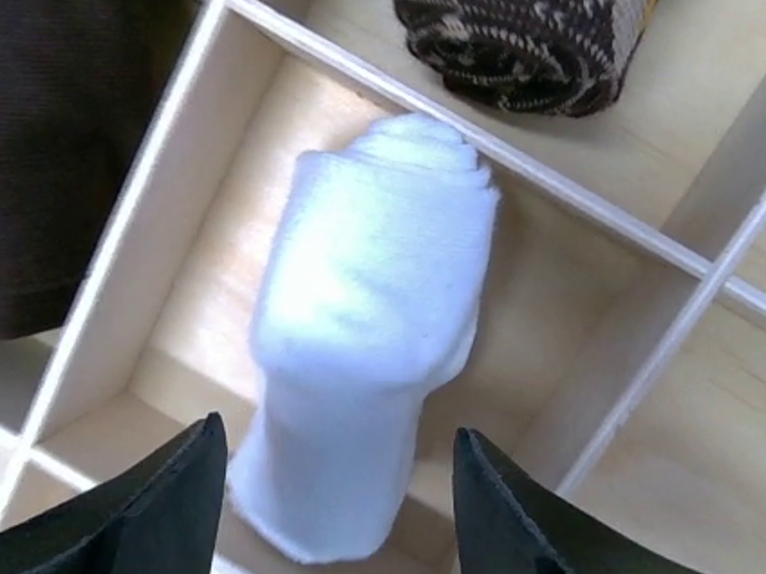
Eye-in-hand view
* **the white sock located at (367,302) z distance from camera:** 14.1 centimeters
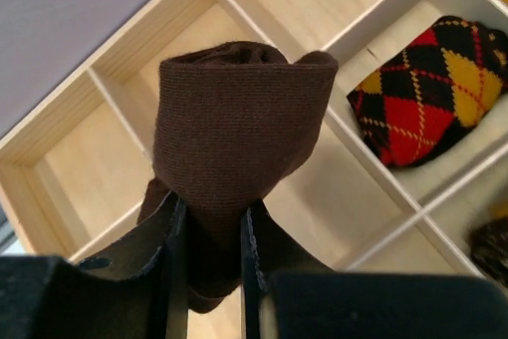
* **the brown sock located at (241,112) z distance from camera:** 10.4 centimeters
